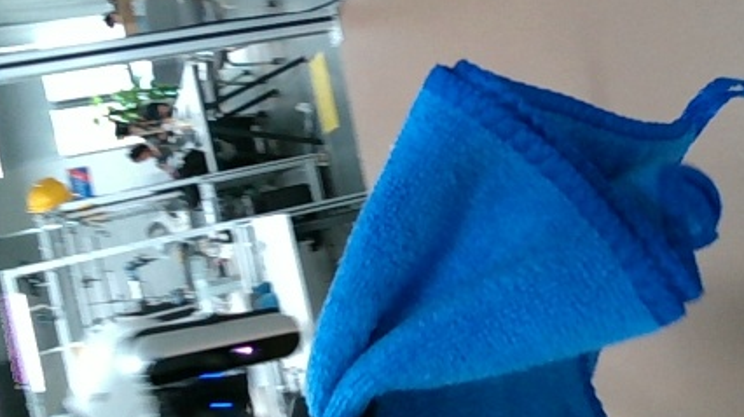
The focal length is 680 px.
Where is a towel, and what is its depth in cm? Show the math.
Position in the image: (535, 222)
Edge pixels: (363, 207), (675, 320)
Size in the image = √((675 - 363)² + (320 - 207)²) = 332 px
Physical size ≈ 7.4 cm
Depth = focal length · physical size / size in the image = 680 · 7.4 / 332 = 15.2 cm
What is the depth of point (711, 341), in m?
0.584
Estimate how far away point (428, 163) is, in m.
0.152
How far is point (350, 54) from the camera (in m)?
1.320
